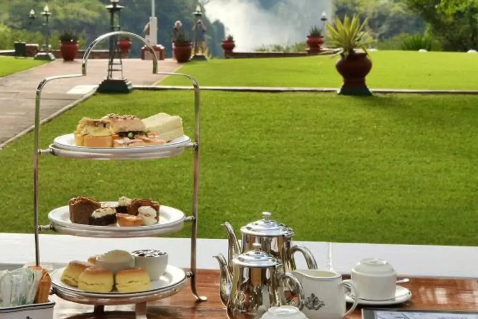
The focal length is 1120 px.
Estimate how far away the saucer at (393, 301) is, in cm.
190.9
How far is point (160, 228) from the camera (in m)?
1.945
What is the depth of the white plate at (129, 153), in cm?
193.5
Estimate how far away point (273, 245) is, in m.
1.833
